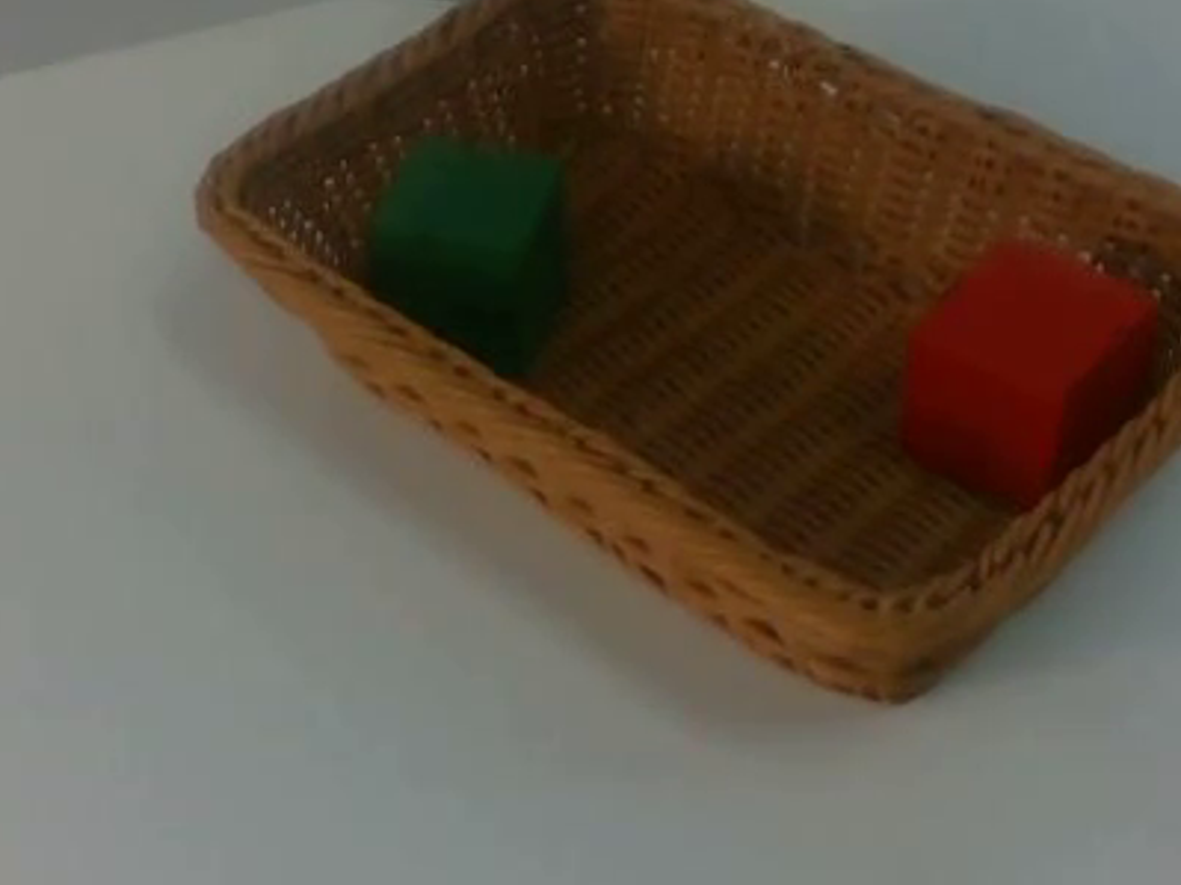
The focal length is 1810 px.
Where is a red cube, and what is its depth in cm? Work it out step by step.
Position in the image: (1031, 359)
Edge pixels: (928, 465), (1114, 279)
Size in the image = √((1114 − 928)² + (465 − 279)²) = 263 px
Real size ≈ 7.1 cm
Depth = focal length × real size / size in the image = 1810 × 7.1 / 263 = 48.9 cm
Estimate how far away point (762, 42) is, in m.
0.592
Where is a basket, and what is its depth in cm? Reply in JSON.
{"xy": [782, 196], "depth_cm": 60.6}
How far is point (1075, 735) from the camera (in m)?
0.486
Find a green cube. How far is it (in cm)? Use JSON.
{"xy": [472, 223], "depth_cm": 53.8}
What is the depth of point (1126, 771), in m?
0.478
